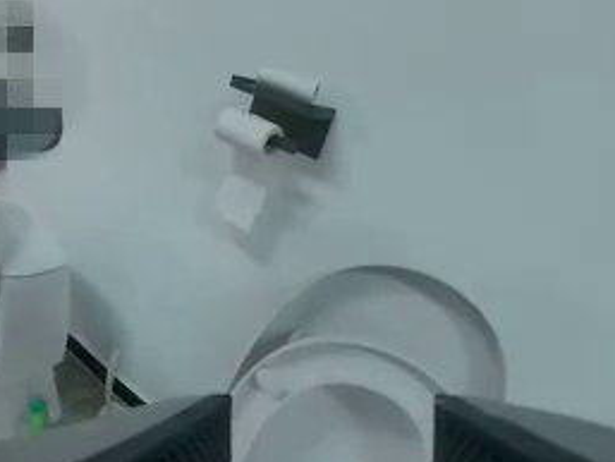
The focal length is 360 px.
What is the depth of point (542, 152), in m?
0.498
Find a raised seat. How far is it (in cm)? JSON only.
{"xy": [336, 451], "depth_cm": 48.5}
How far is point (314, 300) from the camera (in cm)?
47.0
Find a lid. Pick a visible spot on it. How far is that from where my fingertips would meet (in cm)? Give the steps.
Where the fingertips would meet: at (306, 388), depth ≈ 10.7 cm
Lid: at (400, 309), depth ≈ 45.3 cm
Forward = object depth - fingertip depth = 45.3 - 10.7 = 34.6 cm
Right of the fingertips ≈ 10.1 cm
Down from the fingertips ≈ 6.4 cm
Total distance = √(forward² + right² + down²) = √(34.6² + 10.1² + 6.4²) = 36.6 cm
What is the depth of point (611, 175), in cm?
46.3
